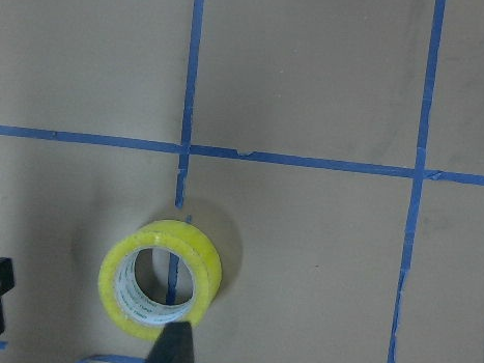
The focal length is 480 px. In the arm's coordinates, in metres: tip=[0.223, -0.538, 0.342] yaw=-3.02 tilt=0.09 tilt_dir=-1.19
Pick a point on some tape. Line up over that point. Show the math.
Tape: pixel (136, 313)
Spot straight below the gripper: (323, 207)
Offset right in the picture ≈ -0.188 m
Offset up in the picture ≈ -0.100 m
Picture right, in the arm's axes = (cos(yaw), sin(yaw)) = (cos(-3.02), sin(-3.02)) = (-0.993, -0.121)
Picture up, in the arm's axes = (-sin(yaw), cos(yaw)) = (0.121, -0.993)
Move = offset right × picture right + offset up × picture up = -0.188 × (-0.993, -0.121) + (-0.100) × (0.121, -0.993) = (0.175, 0.122) m
New position = tip + move = (0.223, -0.538) + (0.175, 0.122) = (0.398, -0.416) m
Distance to move = √(0.175² + 0.122²) = 0.213 m
Lined up before moving (within 0.02 m)? 0.213 ≥ 0.02, so no
